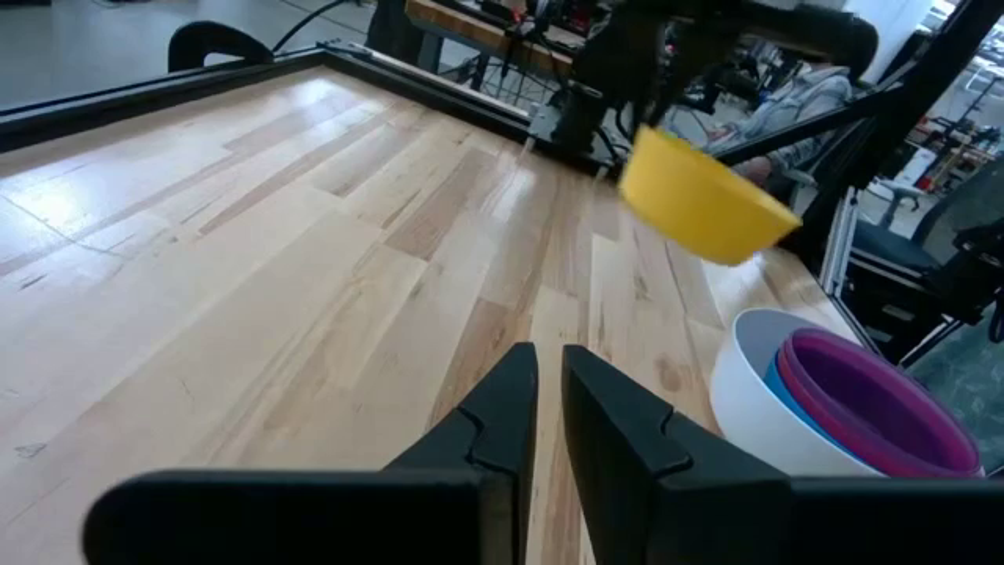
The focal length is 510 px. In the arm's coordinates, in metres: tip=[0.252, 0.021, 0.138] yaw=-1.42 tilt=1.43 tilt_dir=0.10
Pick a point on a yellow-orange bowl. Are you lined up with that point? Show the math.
Yellow-orange bowl: pixel (684, 193)
Where the gripper would land if lowered vertically: below the image
Offset right in the image ≈ 0.098 m
Offset up in the image ≈ 0.208 m
Image right, in the arm's axes = (cos(yaw), sin(yaw)) = (cos(-1.42), sin(-1.42)) = (0.150, -0.989)
Image up, in the arm's axes = (-sin(yaw), cos(yaw)) = (0.989, 0.150)
Move = offset right × image right + offset up × image up = 0.098 × (0.150, -0.989) + 0.208 × (0.989, 0.150) = (0.220, -0.066) m
New position = tip + move = (0.252, 0.021) + (0.220, -0.066) = (0.472, -0.045) m
Length of the move = √(0.220² + (-0.066)²) = 0.230 m
Lined up (within 0.02 m)? 0.230 ≥ 0.02, so no
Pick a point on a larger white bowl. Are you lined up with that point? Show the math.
Larger white bowl: pixel (761, 426)
Where the gripper would land if lowered vertically: below the image
Offset right in the image ≈ 0.176 m
Offset up in the image ≈ 0.133 m
Image right, in the arm's axes = (cos(yaw), sin(yaw)) = (cos(-1.42), sin(-1.42)) = (0.150, -0.989)
Image up, in the arm's axes = (-sin(yaw), cos(yaw)) = (0.989, 0.150)
Move = offset right × image right + offset up × image up = 0.176 × (0.150, -0.989) + 0.133 × (0.989, 0.150) = (0.158, -0.154) m
New position = tip + move = (0.252, 0.021) + (0.158, -0.154) = (0.410, -0.133) m
Length of the move = √(0.158² + (-0.154)²) = 0.221 m
Lined up (within 0.02 m)? 0.221 ≥ 0.02, so no
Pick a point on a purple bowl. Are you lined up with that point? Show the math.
Purple bowl: pixel (873, 408)
Where the gripper would land if lowered vertically: below the image
Offset right in the image ≈ 0.294 m
Offset up in the image ≈ 0.188 m
Image right, in the arm's axes = (cos(yaw), sin(yaw)) = (cos(-1.42), sin(-1.42)) = (0.150, -0.989)
Image up, in the arm's axes = (-sin(yaw), cos(yaw)) = (0.989, 0.150)
Move = offset right × image right + offset up × image up = 0.294 × (0.150, -0.989) + 0.188 × (0.989, 0.150) = (0.230, -0.263) m
New position = tip + move = (0.252, 0.021) + (0.230, -0.263) = (0.482, -0.242) m
Length of the move = √(0.230² + (-0.263)²) = 0.349 m
Lined up (within 0.02 m)? 0.349 ≥ 0.02, so no
